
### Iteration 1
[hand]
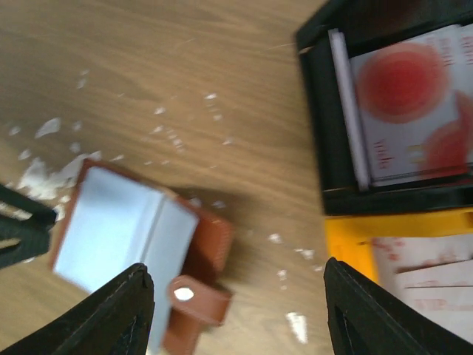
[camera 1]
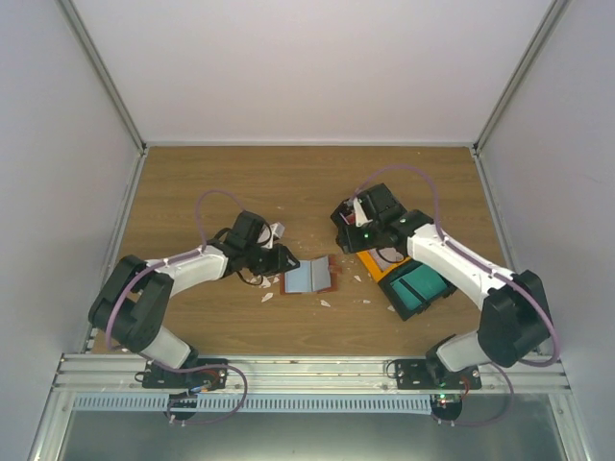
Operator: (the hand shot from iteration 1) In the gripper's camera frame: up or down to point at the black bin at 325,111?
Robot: Up

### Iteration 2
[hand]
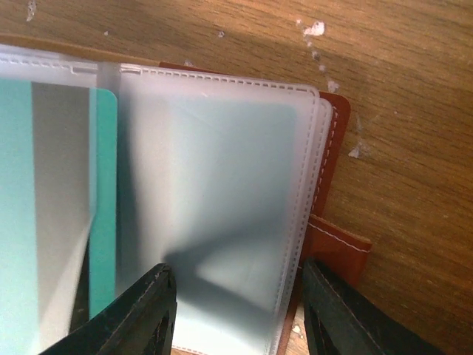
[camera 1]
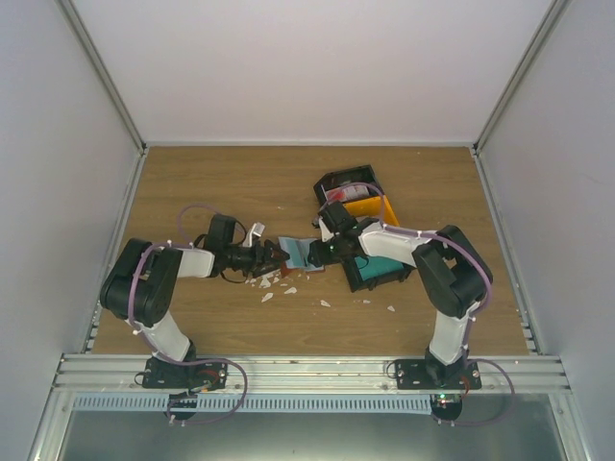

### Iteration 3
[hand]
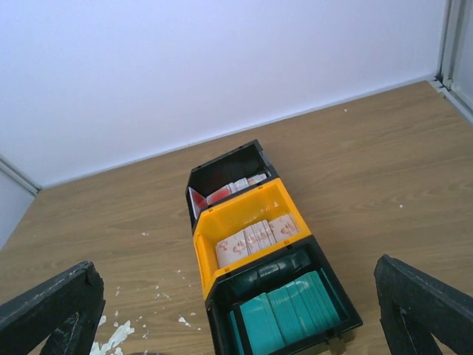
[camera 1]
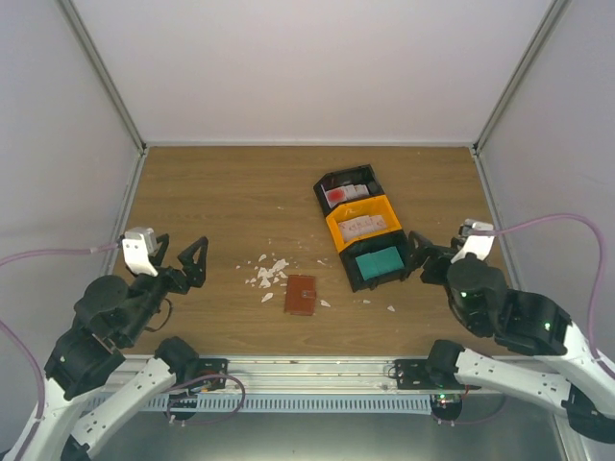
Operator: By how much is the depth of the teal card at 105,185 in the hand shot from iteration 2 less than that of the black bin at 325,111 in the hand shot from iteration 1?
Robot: 3.4 inches
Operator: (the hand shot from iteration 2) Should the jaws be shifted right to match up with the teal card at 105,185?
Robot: No
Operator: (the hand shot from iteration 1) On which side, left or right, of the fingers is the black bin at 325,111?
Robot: Right
